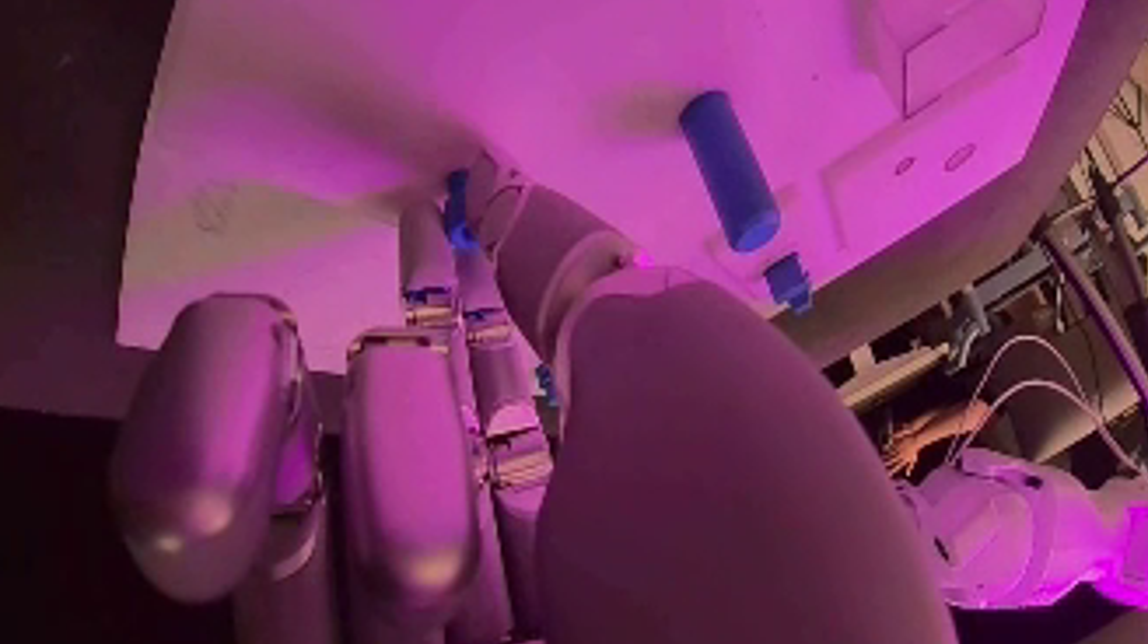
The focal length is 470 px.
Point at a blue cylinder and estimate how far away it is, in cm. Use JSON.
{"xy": [747, 211], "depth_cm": 12.2}
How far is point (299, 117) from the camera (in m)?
0.10
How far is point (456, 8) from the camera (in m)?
0.10
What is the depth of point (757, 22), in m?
0.13
